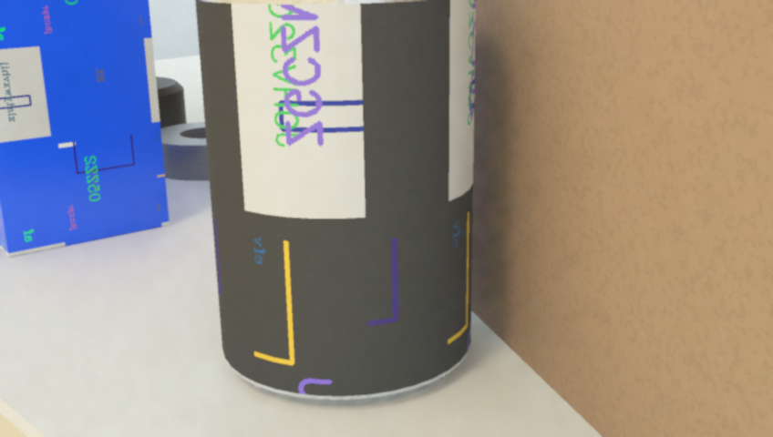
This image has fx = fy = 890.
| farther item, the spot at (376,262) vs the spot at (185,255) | spot at (185,255) |
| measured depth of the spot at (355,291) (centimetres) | 22.3 |
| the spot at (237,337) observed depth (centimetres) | 24.2 |
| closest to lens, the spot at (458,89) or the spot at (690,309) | spot at (690,309) |
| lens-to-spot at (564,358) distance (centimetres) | 23.5 |
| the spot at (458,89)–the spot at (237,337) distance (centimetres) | 8.9 |
